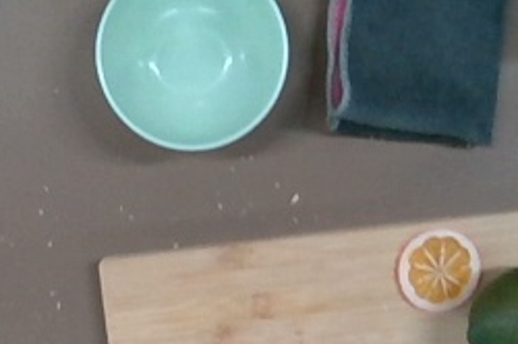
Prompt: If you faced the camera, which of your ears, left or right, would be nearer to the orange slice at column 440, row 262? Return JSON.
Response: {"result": "left"}

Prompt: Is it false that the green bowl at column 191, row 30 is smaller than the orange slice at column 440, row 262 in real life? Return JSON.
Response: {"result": "yes"}

